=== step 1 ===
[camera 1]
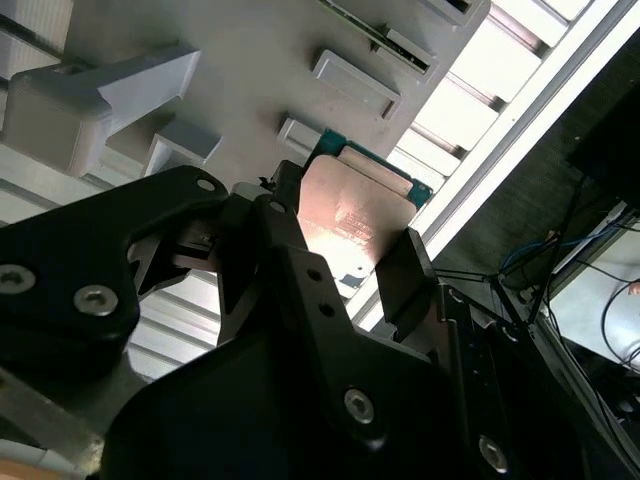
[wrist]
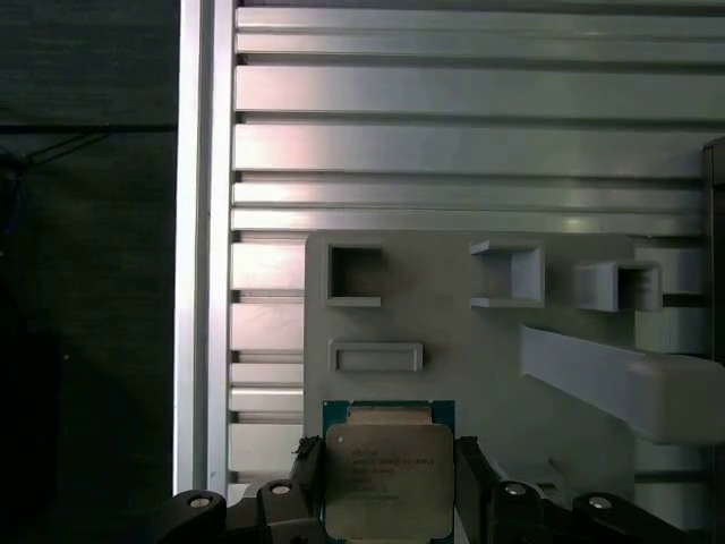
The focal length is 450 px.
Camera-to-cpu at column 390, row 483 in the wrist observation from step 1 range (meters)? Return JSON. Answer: {"result_m": 0.147}
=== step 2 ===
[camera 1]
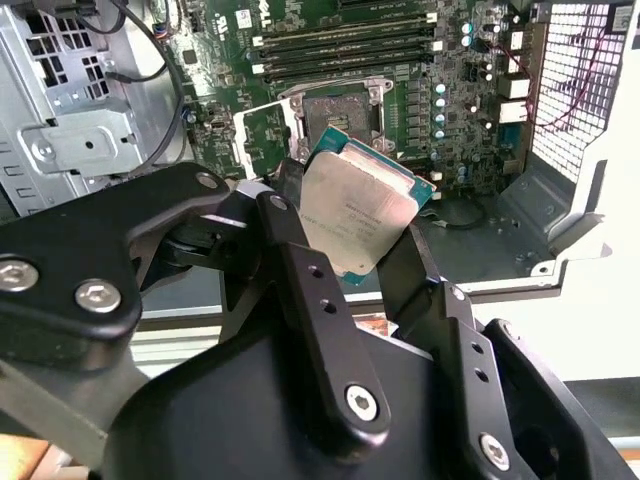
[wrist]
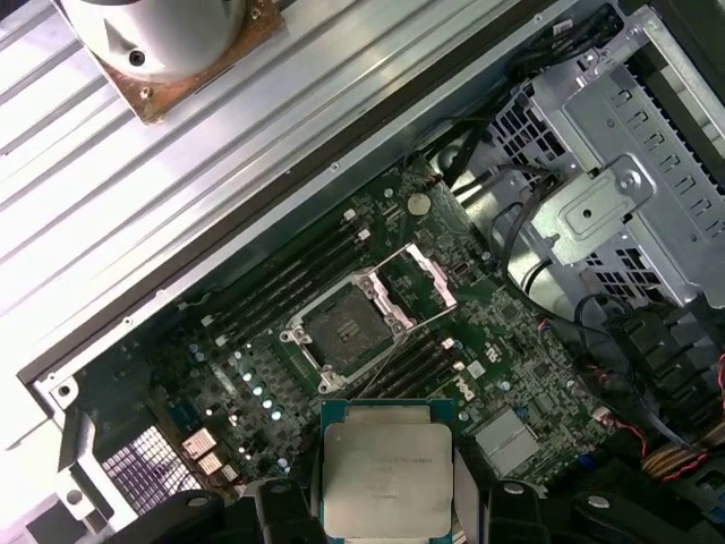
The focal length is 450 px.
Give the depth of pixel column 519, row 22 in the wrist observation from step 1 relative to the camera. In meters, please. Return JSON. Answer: {"result_m": 0.304}
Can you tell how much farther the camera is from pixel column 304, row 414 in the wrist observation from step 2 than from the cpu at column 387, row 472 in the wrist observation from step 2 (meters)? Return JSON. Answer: {"result_m": 0.241}
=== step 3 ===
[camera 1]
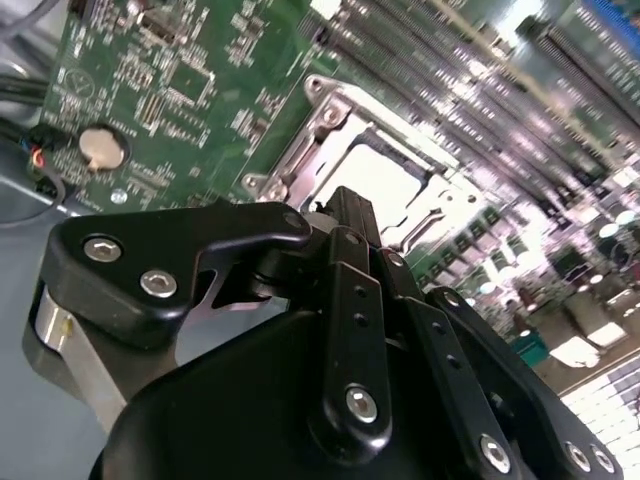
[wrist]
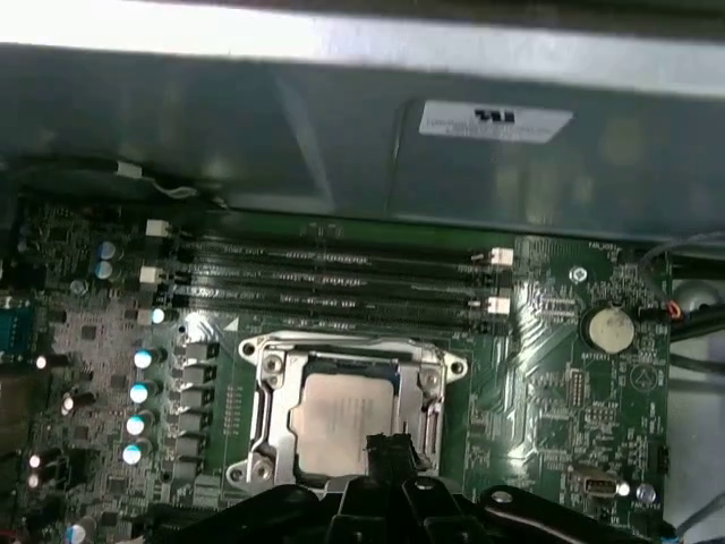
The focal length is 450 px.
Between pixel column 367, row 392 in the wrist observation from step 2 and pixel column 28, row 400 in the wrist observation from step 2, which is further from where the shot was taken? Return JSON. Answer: {"result": "pixel column 367, row 392 in the wrist observation from step 2"}
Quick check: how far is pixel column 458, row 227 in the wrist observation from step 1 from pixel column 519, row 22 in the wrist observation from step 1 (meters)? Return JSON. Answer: {"result_m": 0.147}
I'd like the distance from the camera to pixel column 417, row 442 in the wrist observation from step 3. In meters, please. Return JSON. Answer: {"result_m": 0.192}
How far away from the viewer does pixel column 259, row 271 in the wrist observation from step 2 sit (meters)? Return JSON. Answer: {"result_m": 0.387}
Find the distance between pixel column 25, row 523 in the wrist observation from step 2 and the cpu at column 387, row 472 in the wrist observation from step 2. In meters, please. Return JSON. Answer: {"result_m": 0.383}
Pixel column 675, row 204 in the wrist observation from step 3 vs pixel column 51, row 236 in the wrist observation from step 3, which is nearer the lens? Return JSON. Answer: {"result": "pixel column 675, row 204 in the wrist observation from step 3"}
